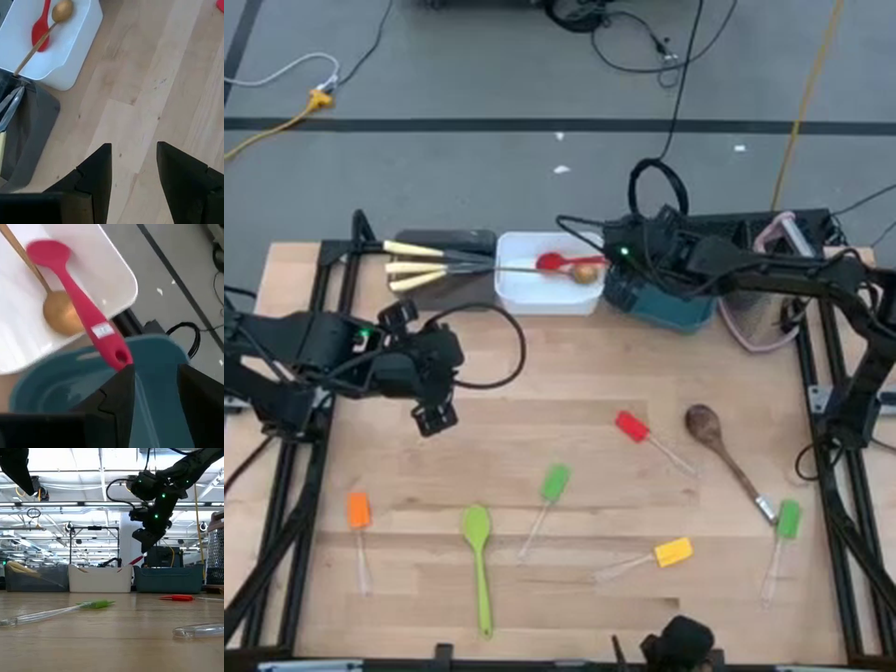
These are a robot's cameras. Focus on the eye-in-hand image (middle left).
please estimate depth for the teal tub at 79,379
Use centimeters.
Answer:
20.1
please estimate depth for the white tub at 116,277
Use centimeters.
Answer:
19.0
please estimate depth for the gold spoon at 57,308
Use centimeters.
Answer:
19.4
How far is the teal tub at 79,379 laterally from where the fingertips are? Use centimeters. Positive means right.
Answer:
-6.8
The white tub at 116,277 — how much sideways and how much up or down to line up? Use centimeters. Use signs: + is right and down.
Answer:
(-3.0, -4.3)
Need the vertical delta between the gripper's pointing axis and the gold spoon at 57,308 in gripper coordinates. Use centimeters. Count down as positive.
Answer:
-1.4
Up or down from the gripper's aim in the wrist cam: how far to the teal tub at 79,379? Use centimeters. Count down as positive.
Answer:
5.3
